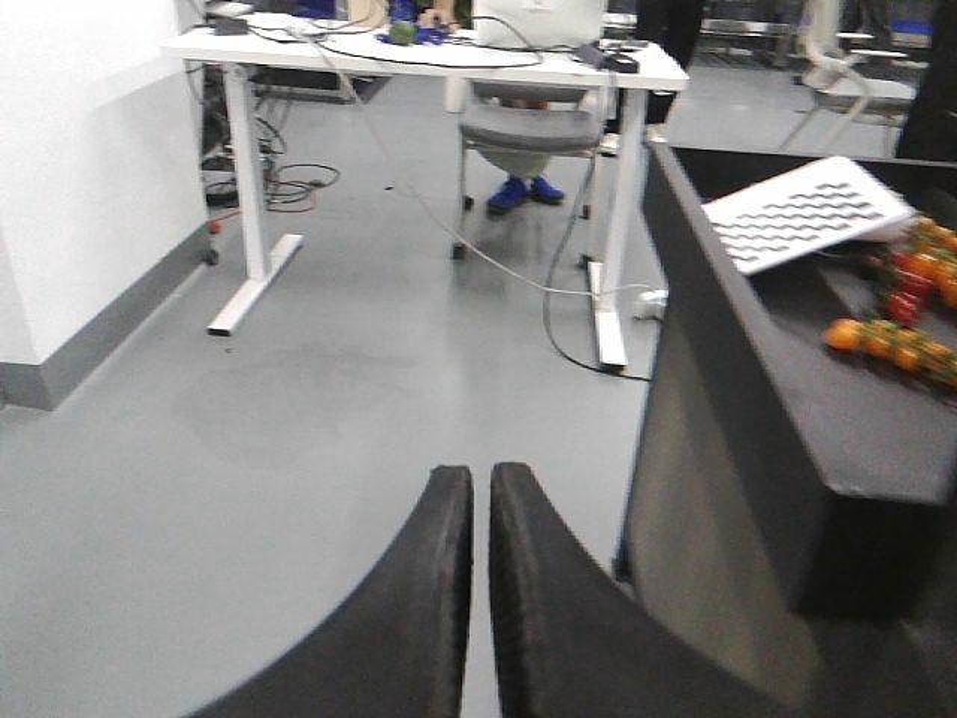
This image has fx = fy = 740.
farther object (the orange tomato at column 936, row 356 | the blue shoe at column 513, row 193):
The blue shoe.
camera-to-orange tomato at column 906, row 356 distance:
26.4 inches.
